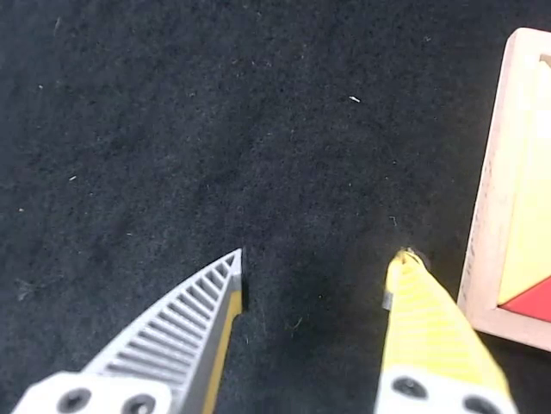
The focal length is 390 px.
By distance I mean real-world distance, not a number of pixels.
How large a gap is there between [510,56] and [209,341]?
155mm

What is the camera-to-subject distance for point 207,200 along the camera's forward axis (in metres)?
0.156

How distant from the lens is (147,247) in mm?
154

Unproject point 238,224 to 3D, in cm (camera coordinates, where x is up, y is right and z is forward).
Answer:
(-0.9, -1.1, 15.4)

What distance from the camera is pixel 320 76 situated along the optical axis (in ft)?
0.540

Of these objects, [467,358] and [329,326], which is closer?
[467,358]

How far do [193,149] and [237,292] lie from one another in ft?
0.226

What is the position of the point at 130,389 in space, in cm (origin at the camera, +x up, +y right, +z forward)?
(-3.4, -2.5, 7.2)

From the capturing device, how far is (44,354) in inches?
5.85

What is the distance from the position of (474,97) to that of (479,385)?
120 millimetres

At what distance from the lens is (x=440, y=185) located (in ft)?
0.496

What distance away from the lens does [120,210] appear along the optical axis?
158mm

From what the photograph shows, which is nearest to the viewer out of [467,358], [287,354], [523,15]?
[467,358]

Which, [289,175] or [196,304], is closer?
[196,304]

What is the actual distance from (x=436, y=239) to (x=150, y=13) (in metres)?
0.155

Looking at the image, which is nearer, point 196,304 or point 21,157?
point 196,304

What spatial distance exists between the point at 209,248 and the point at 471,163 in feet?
0.349

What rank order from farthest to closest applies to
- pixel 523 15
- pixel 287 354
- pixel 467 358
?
pixel 523 15
pixel 287 354
pixel 467 358

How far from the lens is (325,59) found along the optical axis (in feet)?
0.545

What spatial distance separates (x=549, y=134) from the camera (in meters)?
0.148

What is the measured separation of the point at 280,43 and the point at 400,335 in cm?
12.8

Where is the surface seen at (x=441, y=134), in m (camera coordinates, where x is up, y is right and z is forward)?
(0.026, 0.069, 0.155)

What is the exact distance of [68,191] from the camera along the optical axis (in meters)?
0.162
